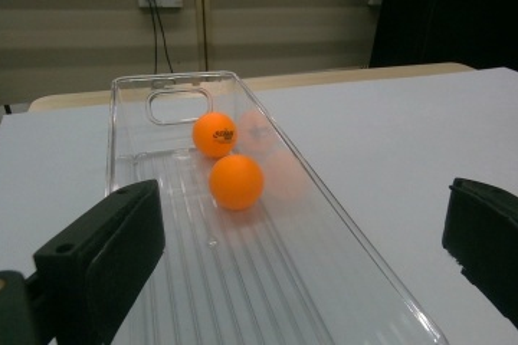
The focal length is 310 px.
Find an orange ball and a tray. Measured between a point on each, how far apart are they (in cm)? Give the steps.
Orange ball: pixel (236, 176), depth ≈ 21.5 cm
Tray: pixel (272, 275), depth ≈ 19.9 cm
Gap in the image plane ≈ 6.8 cm
Depth gap = 21.5 - 19.9 = 1.6 cm
Straight-line distance = √(gap in the image plane² + depth gap²) = √(6.8² + 1.6²) = 7.0 cm
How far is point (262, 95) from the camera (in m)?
0.415
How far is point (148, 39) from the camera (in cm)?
133.7
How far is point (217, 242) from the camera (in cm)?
21.7
